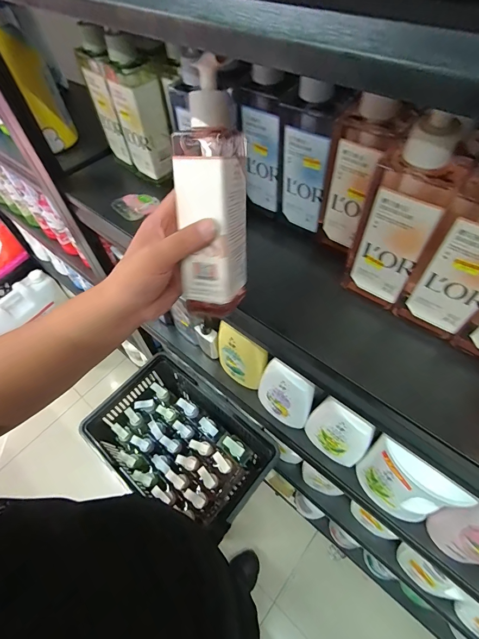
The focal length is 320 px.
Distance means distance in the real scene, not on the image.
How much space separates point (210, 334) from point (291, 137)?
403mm

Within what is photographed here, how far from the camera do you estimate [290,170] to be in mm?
405

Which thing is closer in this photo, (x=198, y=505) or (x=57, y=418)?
(x=198, y=505)

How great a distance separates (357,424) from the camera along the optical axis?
489mm

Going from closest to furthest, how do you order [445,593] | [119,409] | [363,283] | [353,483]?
[363,283], [353,483], [445,593], [119,409]

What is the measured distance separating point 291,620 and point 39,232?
7.003ft

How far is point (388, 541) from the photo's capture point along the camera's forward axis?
0.80m

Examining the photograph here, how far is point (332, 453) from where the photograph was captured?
1.900 ft

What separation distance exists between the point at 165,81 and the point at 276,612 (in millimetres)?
2304

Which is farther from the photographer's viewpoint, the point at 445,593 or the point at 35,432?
the point at 35,432

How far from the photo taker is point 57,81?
2.575 feet

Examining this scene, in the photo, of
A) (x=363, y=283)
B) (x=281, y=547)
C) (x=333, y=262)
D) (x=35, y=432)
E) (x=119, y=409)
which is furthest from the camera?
(x=35, y=432)

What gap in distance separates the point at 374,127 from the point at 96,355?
0.38 m

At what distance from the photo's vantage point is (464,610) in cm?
69.2

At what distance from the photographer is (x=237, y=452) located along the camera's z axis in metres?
0.79

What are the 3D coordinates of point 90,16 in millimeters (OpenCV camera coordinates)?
(-113, -232, 247)

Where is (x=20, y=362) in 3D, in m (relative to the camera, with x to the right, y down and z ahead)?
(-0.238, 0.046, 0.352)

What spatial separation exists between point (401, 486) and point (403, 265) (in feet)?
1.03

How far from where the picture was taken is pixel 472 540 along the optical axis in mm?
433

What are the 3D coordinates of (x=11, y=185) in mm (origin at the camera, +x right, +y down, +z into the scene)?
(-657, -388, 934)

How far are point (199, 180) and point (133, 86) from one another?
28.2 centimetres

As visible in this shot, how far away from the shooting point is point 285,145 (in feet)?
1.26

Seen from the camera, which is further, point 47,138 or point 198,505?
point 198,505
